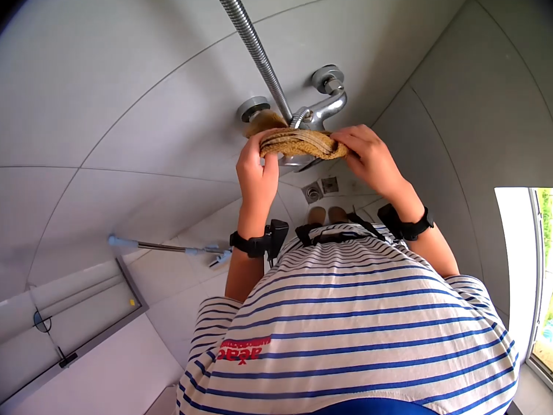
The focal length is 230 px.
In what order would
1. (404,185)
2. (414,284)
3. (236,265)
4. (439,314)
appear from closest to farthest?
(439,314) < (414,284) < (404,185) < (236,265)

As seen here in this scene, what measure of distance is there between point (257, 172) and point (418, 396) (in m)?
0.33

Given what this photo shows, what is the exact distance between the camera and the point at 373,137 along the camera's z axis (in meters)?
0.32

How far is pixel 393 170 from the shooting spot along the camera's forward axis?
30.9cm

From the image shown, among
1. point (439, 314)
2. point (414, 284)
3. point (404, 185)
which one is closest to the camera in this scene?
point (439, 314)

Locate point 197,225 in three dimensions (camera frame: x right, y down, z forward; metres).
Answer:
(-0.528, 0.110, 1.447)

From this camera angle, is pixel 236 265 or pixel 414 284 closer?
pixel 414 284

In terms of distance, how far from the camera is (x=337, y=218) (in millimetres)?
1306

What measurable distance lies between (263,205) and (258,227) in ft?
0.13

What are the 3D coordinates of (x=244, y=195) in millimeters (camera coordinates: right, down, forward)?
(-51, -19, 365)

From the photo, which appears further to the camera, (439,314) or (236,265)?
(236,265)

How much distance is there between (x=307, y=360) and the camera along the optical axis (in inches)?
6.08

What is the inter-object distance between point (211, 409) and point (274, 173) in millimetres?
313

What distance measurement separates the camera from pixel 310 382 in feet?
0.44

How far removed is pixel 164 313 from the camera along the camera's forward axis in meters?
1.57

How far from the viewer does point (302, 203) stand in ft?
4.47

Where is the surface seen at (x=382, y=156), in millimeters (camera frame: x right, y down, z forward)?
(153, -77, 302)

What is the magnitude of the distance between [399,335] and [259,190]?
268mm

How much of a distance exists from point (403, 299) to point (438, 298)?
1.66 inches

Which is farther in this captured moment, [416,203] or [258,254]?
[258,254]

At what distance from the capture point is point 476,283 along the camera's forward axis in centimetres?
24.1

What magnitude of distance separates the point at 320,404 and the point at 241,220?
0.30 meters

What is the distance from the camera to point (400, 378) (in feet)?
0.39
